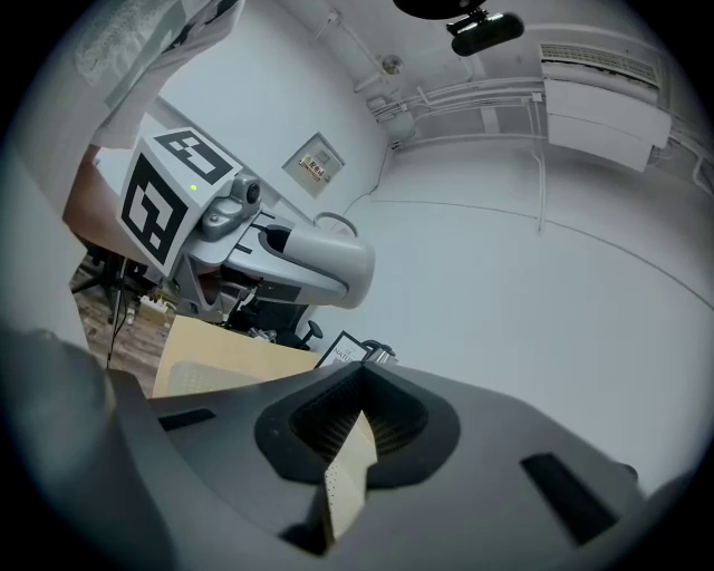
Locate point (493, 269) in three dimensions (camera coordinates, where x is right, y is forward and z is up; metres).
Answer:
(0.768, 0.807, 0.082)

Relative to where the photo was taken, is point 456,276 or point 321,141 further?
point 321,141

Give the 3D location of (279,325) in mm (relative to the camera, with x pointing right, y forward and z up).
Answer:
(-618, 1224, -323)

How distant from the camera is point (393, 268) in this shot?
4.110 ft

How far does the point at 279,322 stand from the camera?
1.222 metres

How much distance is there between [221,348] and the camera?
395 millimetres

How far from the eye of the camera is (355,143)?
157.0 cm

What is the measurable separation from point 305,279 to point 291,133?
1842 millimetres

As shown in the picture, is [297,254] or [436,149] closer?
[297,254]

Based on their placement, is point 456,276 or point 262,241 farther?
point 456,276

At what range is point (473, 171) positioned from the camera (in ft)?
3.681

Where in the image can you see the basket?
(348, 470)

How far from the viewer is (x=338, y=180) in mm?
1652

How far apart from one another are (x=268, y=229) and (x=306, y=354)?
66.2 centimetres

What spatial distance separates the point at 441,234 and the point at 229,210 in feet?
4.141

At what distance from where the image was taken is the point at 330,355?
2.084 feet

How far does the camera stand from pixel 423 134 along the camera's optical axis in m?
1.503

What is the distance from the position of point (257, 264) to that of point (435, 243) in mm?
1212
